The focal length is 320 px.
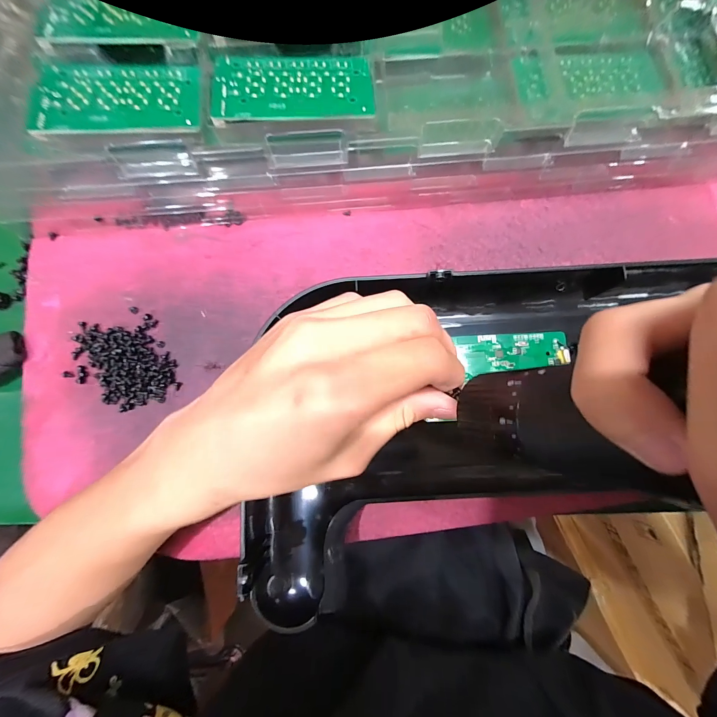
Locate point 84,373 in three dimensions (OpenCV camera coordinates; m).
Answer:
(-0.200, 0.011, 0.236)

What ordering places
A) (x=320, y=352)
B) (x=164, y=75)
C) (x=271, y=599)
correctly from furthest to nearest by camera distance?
1. (x=164, y=75)
2. (x=271, y=599)
3. (x=320, y=352)

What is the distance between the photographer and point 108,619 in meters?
0.744

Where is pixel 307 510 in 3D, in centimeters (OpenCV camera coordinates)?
(-3.5, 10.4, 22.0)

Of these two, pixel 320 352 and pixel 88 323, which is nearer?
pixel 320 352

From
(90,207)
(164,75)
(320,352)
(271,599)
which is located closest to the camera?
(320,352)

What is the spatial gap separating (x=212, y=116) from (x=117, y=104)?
0.219 ft

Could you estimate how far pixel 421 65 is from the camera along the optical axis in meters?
0.245

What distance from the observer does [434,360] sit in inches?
4.65

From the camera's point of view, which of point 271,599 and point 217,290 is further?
point 217,290

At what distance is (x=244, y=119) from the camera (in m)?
0.208

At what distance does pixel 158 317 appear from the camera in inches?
9.63

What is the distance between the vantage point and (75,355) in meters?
0.237

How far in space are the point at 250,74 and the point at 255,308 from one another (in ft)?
0.513

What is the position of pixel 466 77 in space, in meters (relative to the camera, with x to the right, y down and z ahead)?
(0.082, -0.214, 0.245)

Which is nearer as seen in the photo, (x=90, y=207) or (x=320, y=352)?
(x=320, y=352)

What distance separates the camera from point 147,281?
0.249m

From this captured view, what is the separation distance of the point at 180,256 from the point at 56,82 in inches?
4.92

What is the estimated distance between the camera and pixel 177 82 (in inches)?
8.66

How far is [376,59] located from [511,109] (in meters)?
0.107

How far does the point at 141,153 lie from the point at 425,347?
22.5 cm

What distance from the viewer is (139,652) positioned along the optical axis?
236 mm

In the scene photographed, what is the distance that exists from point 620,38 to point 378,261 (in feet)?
0.813
